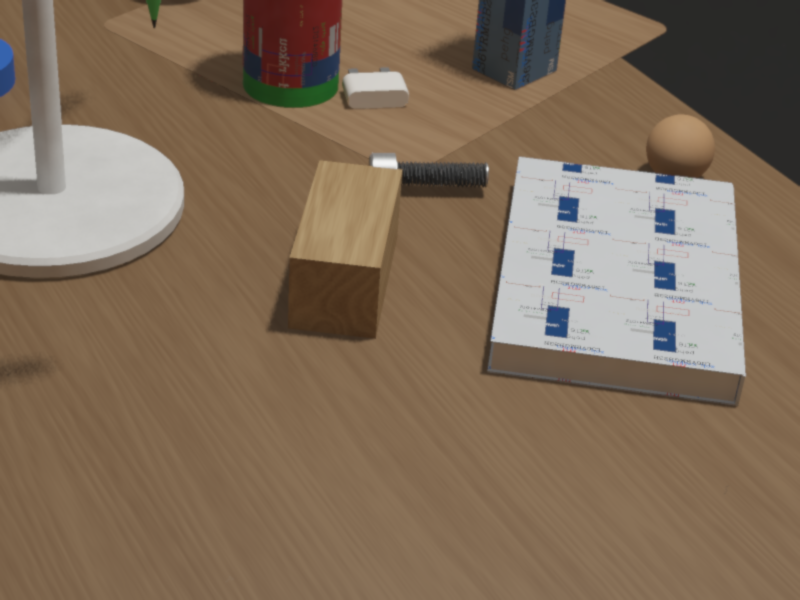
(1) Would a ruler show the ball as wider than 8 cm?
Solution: No
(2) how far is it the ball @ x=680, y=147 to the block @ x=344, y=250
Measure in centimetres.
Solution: 25.5 cm
